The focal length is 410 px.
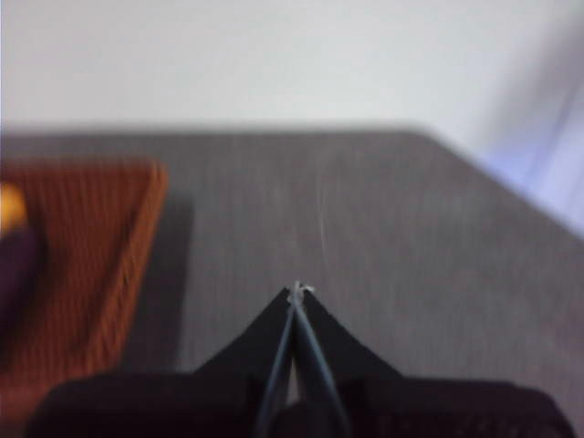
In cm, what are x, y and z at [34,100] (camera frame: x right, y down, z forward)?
(-42.3, -18.7, 65.8)

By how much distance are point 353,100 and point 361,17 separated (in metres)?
0.136

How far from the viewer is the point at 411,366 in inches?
11.57

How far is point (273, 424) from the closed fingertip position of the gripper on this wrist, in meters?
0.049

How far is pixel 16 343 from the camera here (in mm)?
278

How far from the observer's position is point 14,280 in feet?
0.912

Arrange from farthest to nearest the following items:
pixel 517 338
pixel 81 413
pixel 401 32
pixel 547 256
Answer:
pixel 401 32 > pixel 547 256 > pixel 517 338 > pixel 81 413

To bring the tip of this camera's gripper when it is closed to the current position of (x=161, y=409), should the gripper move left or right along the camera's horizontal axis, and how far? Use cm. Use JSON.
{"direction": "left", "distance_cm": 1.7}

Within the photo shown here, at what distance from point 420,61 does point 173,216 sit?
1.707 ft

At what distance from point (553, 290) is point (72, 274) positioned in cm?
42.3

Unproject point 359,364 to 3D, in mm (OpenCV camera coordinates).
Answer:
(12, 30, 84)

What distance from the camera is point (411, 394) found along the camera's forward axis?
5.6 cm

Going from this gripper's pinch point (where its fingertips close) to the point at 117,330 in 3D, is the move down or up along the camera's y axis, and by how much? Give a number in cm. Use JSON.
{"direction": "down", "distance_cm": 3.6}

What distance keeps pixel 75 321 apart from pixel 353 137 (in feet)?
1.809

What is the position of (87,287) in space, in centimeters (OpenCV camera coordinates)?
(-17.0, 5.6, 33.1)

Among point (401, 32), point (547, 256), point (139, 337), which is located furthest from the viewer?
point (401, 32)

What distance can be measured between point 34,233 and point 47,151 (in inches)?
13.10

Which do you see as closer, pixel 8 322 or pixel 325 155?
pixel 8 322

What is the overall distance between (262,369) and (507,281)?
0.369 meters

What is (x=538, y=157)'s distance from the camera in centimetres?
88.0

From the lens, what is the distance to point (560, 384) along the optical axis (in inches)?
11.33

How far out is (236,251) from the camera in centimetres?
40.5

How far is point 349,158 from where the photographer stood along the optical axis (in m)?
0.641

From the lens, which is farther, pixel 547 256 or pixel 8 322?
pixel 547 256

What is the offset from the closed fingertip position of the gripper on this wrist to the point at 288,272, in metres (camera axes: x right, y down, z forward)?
(-0.010, 0.025, 0.246)

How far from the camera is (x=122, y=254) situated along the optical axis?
36.9cm
